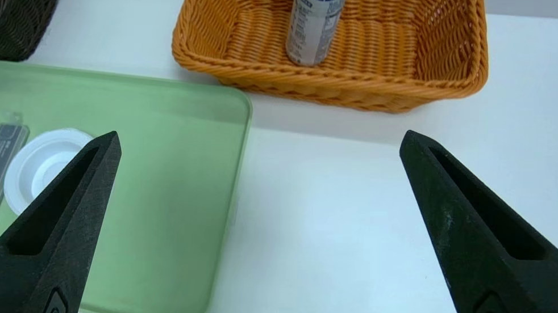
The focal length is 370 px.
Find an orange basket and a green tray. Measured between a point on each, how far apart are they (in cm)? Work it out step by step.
Orange basket: at (404, 62), depth ~ 43.0 cm
Green tray: at (180, 121), depth ~ 43.3 cm
Gap across the image ~ 27.2 cm
Depth gap = 43.3 - 43.0 = 0.3 cm
Distance = sqrt(gap across the image**2 + depth gap**2) = sqrt(27.2**2 + 0.3**2) = 27.2 cm
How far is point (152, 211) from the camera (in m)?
0.39
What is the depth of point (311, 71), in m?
0.34
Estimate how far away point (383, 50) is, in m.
0.44
